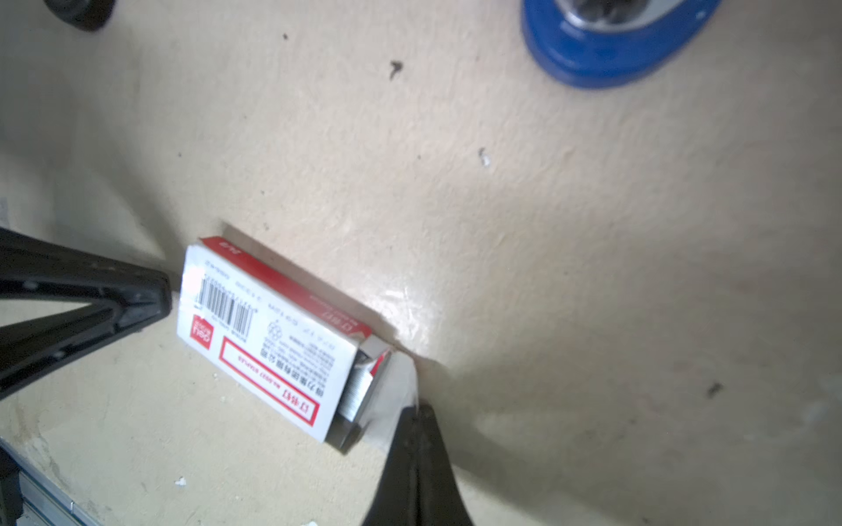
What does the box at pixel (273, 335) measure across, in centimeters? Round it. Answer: 4 centimeters.
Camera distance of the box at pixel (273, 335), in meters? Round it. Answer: 0.10 meters.
